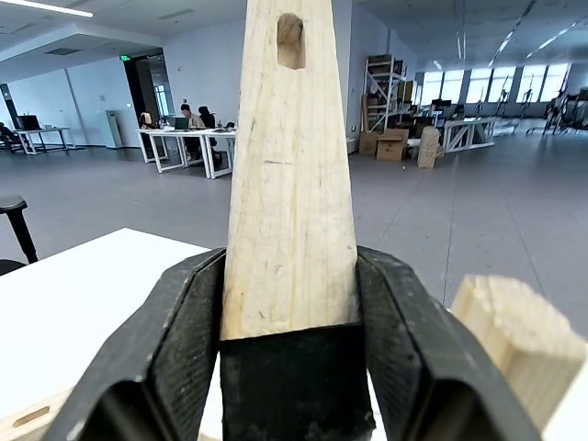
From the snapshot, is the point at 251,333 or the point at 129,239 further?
the point at 129,239

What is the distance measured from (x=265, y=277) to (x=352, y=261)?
0.027m

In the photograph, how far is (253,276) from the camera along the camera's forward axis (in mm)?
79

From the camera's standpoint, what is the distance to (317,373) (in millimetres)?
76

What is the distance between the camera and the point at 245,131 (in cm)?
9.2

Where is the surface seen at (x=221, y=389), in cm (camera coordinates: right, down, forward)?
(-1.8, 4.0, 7.5)

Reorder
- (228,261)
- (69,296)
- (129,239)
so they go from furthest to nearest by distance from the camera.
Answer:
1. (129,239)
2. (69,296)
3. (228,261)

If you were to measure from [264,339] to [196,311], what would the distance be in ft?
0.065

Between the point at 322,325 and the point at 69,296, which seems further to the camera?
the point at 69,296

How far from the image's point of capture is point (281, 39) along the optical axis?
4.08 inches

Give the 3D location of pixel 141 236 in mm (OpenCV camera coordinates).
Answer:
(-376, -6, 710)

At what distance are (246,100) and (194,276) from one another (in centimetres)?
6.2

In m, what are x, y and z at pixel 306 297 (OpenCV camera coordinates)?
(0.005, 0.017, 0.079)

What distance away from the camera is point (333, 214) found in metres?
0.088

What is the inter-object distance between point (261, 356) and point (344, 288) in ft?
0.097

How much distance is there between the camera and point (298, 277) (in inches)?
3.16

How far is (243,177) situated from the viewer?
8.9 cm

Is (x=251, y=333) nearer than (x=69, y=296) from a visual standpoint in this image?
Yes

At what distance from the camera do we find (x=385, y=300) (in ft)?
0.213

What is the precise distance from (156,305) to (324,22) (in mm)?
113

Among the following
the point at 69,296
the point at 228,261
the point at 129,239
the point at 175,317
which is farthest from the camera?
the point at 129,239

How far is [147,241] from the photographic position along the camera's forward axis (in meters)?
0.680

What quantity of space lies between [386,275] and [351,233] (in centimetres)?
2.3
